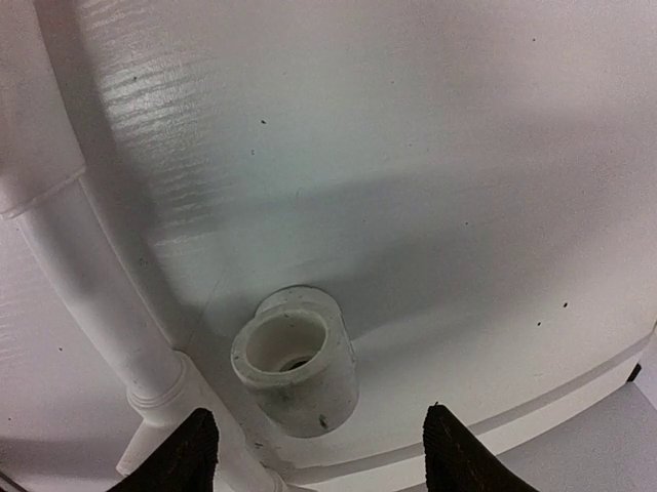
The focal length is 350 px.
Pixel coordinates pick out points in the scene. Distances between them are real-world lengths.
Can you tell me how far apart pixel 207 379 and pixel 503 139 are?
170 mm

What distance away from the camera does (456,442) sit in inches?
2.78

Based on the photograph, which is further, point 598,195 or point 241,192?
point 598,195

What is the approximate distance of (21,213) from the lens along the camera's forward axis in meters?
0.072

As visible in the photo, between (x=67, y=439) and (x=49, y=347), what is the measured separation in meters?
0.101

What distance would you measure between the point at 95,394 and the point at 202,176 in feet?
0.458

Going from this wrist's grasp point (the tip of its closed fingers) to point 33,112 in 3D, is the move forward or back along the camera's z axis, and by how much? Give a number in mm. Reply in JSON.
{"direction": "back", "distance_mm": 27}

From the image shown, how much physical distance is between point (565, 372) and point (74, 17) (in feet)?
1.190

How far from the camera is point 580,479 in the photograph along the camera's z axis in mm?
245

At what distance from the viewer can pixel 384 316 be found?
15.6 cm

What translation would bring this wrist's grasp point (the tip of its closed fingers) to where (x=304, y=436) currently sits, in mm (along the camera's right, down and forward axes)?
(-7, 8, 6)

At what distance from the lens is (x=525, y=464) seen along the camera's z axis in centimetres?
27.8

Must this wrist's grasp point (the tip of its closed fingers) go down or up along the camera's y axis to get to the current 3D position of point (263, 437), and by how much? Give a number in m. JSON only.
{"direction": "down", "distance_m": 0.064}

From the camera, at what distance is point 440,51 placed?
0.334ft

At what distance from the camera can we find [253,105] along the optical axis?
0.102 m

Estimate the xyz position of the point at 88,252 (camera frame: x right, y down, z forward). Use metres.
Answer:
(-0.071, 0.002, 0.092)

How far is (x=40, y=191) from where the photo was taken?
0.244ft

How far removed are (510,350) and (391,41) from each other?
186mm

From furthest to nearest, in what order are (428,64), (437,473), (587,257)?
1. (587,257)
2. (428,64)
3. (437,473)

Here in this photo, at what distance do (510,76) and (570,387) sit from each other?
0.287 meters

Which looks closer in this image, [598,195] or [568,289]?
[598,195]

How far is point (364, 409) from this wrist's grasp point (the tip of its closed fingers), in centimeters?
11.1

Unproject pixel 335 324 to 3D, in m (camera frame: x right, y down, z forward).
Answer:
(0.004, 0.022, 0.100)

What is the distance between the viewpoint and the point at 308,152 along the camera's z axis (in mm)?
113

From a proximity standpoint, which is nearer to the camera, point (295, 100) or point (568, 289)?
point (295, 100)

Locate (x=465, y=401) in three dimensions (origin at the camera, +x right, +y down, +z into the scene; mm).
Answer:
(98, 105, 211)

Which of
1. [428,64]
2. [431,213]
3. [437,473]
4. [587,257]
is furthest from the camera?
[587,257]
